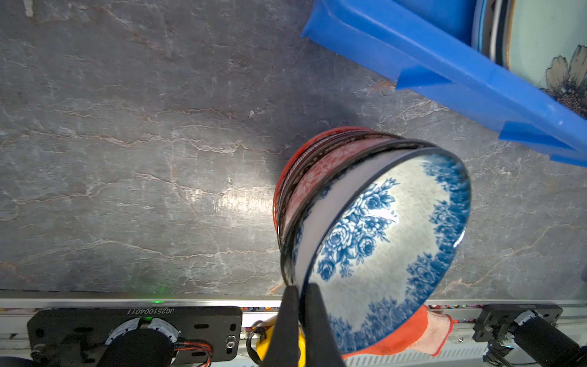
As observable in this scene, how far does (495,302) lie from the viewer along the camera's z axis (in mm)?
358

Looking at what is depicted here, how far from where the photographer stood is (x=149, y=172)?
7.33 inches

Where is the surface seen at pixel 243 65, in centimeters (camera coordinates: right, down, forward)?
(-4.6, -9.2, 17.6)

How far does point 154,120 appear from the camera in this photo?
17.5 cm

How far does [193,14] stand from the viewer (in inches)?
6.29

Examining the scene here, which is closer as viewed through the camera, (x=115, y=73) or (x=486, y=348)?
(x=115, y=73)

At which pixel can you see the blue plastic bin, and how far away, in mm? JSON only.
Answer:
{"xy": [445, 72], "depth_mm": 118}

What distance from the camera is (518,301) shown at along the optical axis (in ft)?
1.219

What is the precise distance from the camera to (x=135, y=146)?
0.584 feet

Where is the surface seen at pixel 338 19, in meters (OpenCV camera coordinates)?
(0.020, -0.074, 0.101)

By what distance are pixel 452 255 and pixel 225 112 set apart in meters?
0.202

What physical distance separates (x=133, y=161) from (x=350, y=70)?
211 millimetres

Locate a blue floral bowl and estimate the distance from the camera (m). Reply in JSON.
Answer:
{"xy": [381, 238], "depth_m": 0.158}

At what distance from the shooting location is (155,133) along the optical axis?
0.178m

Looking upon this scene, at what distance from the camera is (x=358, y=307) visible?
13.9 centimetres

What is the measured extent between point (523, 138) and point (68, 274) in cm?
46.8

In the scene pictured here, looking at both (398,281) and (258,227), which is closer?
(398,281)

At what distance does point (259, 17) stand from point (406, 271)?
8.53 inches
